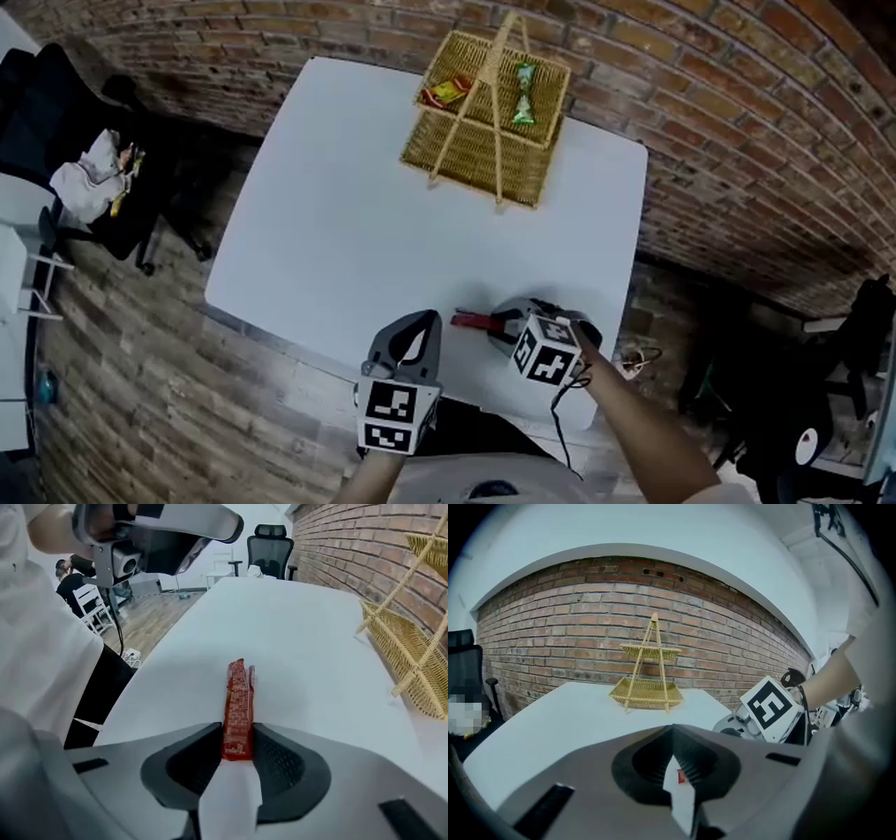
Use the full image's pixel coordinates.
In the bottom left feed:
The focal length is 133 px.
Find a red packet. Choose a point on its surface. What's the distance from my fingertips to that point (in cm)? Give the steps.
Where the fingertips would meet: at (230, 721), depth ≈ 10.7 cm
Red packet: at (238, 708), depth ≈ 11.0 cm
Forward = object depth - fingertip depth = 11.0 - 10.7 = 0.3 cm
Right of the fingertips ≈ 0.7 cm
Down from the fingertips ≈ -1.0 cm
Distance = √(forward² + right² + down²) = √(0.3² + 0.7² + (-1.0)²) = 1.3 cm
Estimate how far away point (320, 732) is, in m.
0.106
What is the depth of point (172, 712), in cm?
12.1
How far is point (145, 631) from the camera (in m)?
1.526
